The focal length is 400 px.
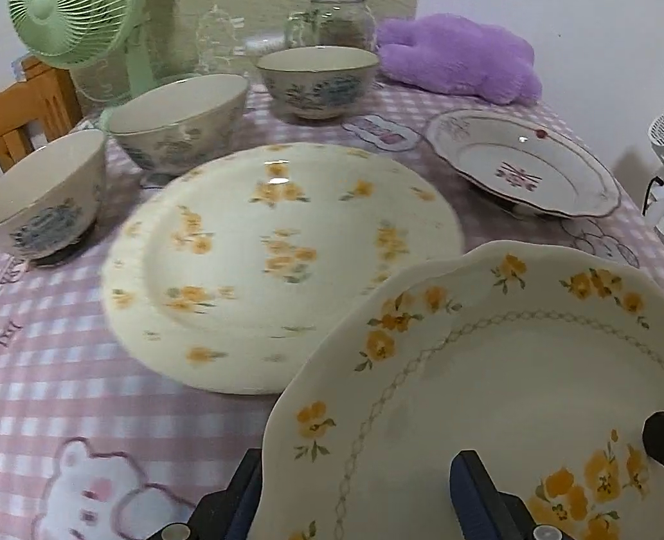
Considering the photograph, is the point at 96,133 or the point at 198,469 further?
the point at 96,133

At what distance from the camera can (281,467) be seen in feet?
0.31

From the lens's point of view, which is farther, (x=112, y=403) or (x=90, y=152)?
(x=90, y=152)

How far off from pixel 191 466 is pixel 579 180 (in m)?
0.38

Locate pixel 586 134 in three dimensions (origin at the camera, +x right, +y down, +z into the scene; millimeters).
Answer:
(449, -276, 589)

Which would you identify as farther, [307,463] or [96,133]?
[96,133]

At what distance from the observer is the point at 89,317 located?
22.4 cm

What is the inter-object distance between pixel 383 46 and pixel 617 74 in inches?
16.31

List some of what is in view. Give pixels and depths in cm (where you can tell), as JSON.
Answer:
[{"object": "purple plush", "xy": [459, 55], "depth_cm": 44.3}, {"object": "glass jar", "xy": [338, 20]}, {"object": "round yellow-flowered plate", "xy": [280, 264], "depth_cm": 23.9}, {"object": "green fan", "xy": [68, 0]}, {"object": "pink-trimmed plate", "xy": [519, 161], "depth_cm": 34.3}]

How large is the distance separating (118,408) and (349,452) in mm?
139

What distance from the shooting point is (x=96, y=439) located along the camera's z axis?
6.50 inches

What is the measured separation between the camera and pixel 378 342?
4.92 inches

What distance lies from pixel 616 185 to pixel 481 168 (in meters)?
0.13

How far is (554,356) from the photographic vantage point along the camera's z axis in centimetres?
13.7

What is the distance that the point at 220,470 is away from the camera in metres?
0.16

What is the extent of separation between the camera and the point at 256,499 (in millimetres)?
88

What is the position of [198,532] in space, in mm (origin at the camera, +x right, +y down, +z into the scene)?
(-31, 56, 70)

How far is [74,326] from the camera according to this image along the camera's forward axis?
21.9 cm
